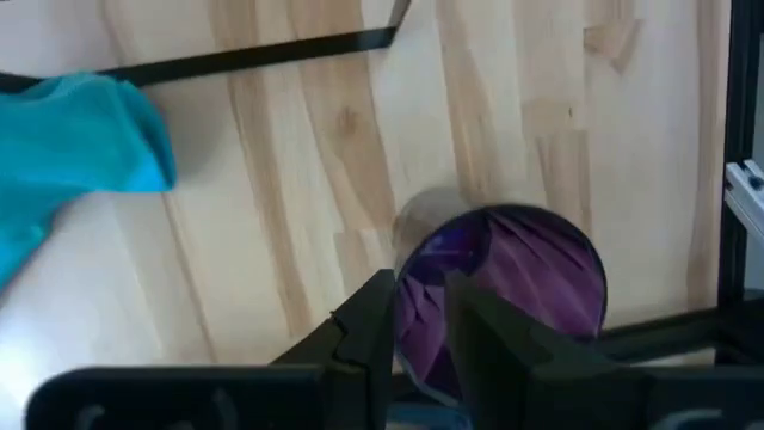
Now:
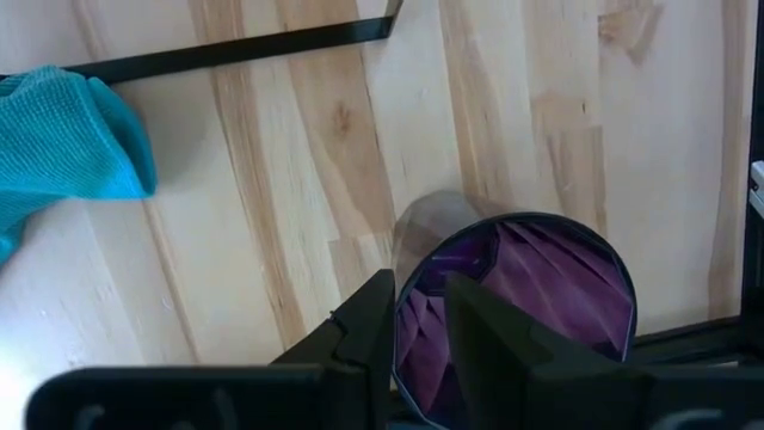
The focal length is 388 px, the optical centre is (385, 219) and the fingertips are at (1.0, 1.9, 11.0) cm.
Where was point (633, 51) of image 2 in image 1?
[616, 61]
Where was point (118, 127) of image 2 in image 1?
[145, 125]
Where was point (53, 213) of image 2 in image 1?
[80, 205]
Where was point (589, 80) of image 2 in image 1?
[575, 87]
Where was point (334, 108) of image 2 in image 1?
[340, 111]
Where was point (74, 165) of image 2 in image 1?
[104, 160]
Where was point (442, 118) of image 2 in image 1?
[439, 121]
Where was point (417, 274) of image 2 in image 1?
[416, 259]
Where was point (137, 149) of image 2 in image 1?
[160, 146]
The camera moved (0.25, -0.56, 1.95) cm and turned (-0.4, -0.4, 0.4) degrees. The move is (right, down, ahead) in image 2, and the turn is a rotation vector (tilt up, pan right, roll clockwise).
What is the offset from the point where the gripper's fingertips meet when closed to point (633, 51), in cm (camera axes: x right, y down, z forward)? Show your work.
Match in image 1: (616, 61)
Lens distortion: small
With the camera's turn undone = (616, 61) rotated by (0.4, 0.4, -0.4) degrees = (619, 56)
Shift in x = 619 - 633 = -14 px
Pixels from centre = 619 - 385 = 234 px
Depth = (focal length * move right - pixels from centre * move ahead) / shift = (388 * 0.25 - 234 * 1.95) / (-14) = (97 - 456.3) / (-14) = -359.3 / (-14) = 25.7 cm
Right of the camera ~ 16.7 cm
Down from the camera ~ -11.2 cm
From the fingertips = (right, down, depth) - fingertips = (16.7, -11.2, 25.7) - (1.0, 1.9, 11.0) = (15.7, -13.1, 14.7) cm
Between the fingers? no
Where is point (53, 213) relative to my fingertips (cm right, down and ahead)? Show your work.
Match in image 1: (80, 205)
Lens distortion: small
With the camera's turn undone = (80, 205) rotated by (0.4, 0.4, -0.4) degrees = (84, 204)
Shift in x = 84 - 53 = 31 px
Pixels from centre = 84 - 385 = -301 px
Depth = (focal length * move right - pixels from centre * move ahead) / shift = (388 * 0.25 - (-301) * 1.95) / 31 = (97 - (-586.95)) / 31 = 683.95 / 31 = 22.1 cm
Right of the camera ~ -19.2 cm
Down from the camera ~ -0.3 cm
From the fingertips = (right, down, depth) - fingertips = (-19.2, -0.3, 22.1) - (1.0, 1.9, 11.0) = (-20.2, -2.2, 11.1) cm
Between the fingers? no
